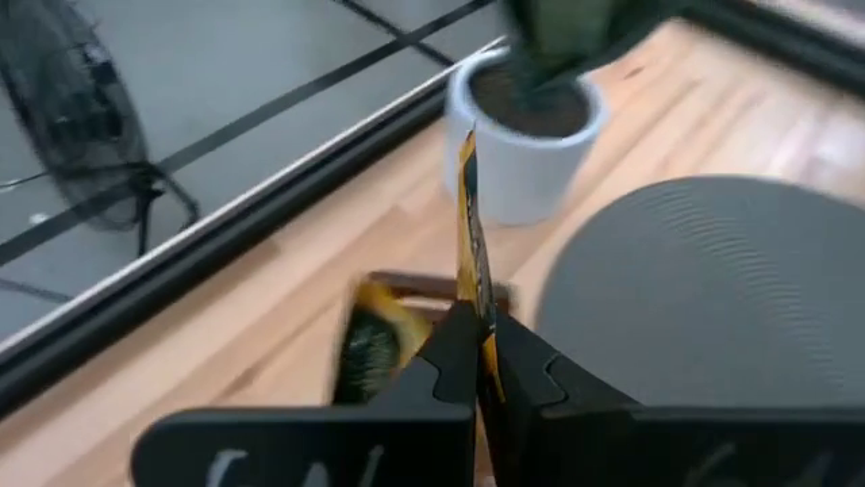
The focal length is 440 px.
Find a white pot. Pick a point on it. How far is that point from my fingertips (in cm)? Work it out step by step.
Where the fingertips would meet: at (476, 324), depth ≈ 11.0 cm
White pot: at (527, 164), depth ≈ 25.5 cm
Forward = object depth − fingertip depth = 25.5 − 11.0 = 14.5 cm
Right of the fingertips ≈ 4.3 cm
Down from the fingertips ≈ -6.8 cm
Distance = √(forward² + right² + down²) = √(14.5² + 4.3² + (-6.8)²) = 16.6 cm
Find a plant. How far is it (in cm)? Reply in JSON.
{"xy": [572, 34], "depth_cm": 19.9}
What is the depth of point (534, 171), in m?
0.260
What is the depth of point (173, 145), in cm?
141.2
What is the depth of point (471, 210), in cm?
10.1
